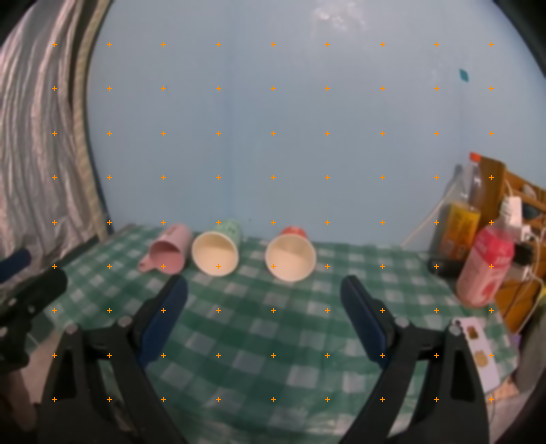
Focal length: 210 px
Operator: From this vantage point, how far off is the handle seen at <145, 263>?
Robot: 367 millimeters.
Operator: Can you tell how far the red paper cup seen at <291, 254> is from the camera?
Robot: 377 millimeters.
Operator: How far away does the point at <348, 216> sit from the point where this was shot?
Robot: 452 millimeters.
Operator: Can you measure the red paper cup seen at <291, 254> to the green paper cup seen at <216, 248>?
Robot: 144 millimeters.
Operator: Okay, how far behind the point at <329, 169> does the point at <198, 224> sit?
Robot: 122 millimeters.
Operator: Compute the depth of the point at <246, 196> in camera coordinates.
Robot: 485 millimeters.
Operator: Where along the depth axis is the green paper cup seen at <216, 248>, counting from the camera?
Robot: 399 millimeters.
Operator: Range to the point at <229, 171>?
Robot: 468 millimeters.
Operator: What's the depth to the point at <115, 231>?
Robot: 643 millimeters.
